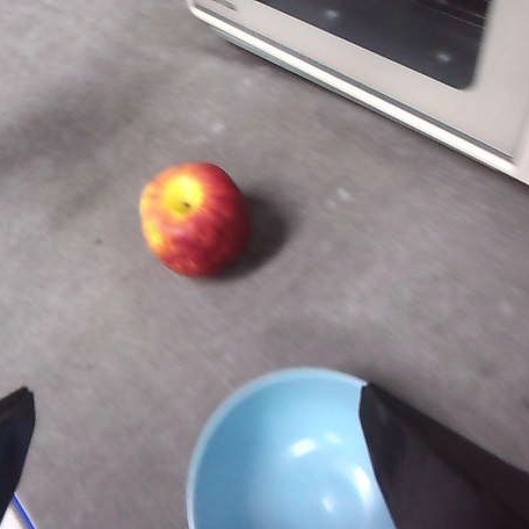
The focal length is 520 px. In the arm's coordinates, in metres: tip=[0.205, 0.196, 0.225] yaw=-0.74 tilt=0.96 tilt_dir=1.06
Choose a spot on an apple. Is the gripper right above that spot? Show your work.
Apple: at (194, 219)
Going straight down, the gripper lands at: (301, 516)
Error right in the image ≈ -0.044 m
Error up in the image ≈ 0.162 m
Image right, in the arm's axes = (cos(yaw), sin(yaw)) = (cos(-0.74), sin(-0.74)) = (0.738, -0.674)
Image up, in the arm's axes = (-sin(yaw), cos(yaw)) = (0.674, 0.738)
Move = error right * image right + error up * image up = -0.044 * (0.738, -0.674) + 0.162 * (0.674, 0.738) = (0.077, 0.149) m
Goal = tip + move = (0.205, 0.196) + (0.077, 0.149) = (0.282, 0.345) m
Length of the move = sqrt(0.077^2 + 0.149^2) = 0.168 m
Lined up (within 0.02 m)? 0.168 >= 0.02, so no
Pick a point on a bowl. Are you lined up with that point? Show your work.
Bowl: at (292, 465)
Going straight down, the gripper lands at: (301, 516)
Error right in the image ≈ -0.002 m
Error up in the image ≈ 0.026 m
Image right, in the arm's axes = (cos(yaw), sin(yaw)) = (cos(-0.74), sin(-0.74)) = (0.738, -0.674)
Image up, in the arm's axes = (-sin(yaw), cos(yaw)) = (0.674, 0.738)
Move = error right * image right + error up * image up = -0.002 * (0.738, -0.674) + 0.026 * (0.674, 0.738) = (0.016, 0.021) m
Goal = tip + move = (0.205, 0.196) + (0.016, 0.021) = (0.221, 0.217) m
Length of the move = sqrt(0.016^2 + 0.021^2) = 0.026 m
Lined up (within 0.02 m)? 0.026 >= 0.02, so no
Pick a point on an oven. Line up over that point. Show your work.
Oven: at (420, 59)
Going straight down, the gripper lands at: (301, 516)
Error right in the image ≈ 0.102 m
Error up in the image ≈ 0.235 m
Image right, in the arm's axes = (cos(yaw), sin(yaw)) = (cos(-0.74), sin(-0.74)) = (0.738, -0.674)
Image up, in the arm's axes = (-sin(yaw), cos(yaw)) = (0.674, 0.738)
Move = error right * image right + error up * image up = 0.102 * (0.738, -0.674) + 0.235 * (0.674, 0.738) = (0.234, 0.105) m
Goal = tip + move = (0.205, 0.196) + (0.234, 0.105) = (0.439, 0.301) m
Length of the move = sqrt(0.234^2 + 0.105^2) = 0.256 m
Lined up to begin with (within 0.02 m)? 0.256 >= 0.02, so no
